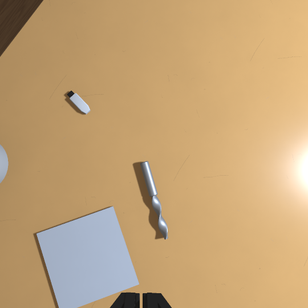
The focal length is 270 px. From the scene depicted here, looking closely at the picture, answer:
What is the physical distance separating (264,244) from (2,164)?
34.0 cm

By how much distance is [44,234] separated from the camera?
32.9 centimetres

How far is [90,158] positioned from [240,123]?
0.202 metres

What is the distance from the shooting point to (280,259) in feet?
1.152

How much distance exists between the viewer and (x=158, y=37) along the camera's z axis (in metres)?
0.373

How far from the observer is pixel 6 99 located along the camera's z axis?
1.142 ft

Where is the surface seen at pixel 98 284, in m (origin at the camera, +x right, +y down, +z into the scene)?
(-0.067, 0.158, 0.327)

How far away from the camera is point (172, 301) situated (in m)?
0.336

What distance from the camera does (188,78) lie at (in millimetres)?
369

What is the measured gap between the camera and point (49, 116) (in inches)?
13.77

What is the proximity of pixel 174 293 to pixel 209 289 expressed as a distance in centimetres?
4.3

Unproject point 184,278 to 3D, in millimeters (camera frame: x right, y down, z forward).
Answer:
(38, 154, 340)

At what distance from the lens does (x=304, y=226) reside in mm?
358

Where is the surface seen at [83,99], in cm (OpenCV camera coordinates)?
(-9.3, -7.2, 35.6)

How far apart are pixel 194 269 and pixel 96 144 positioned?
7.82 inches

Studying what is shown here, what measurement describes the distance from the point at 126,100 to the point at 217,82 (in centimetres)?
12.5

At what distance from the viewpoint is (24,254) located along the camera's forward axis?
32.8 centimetres
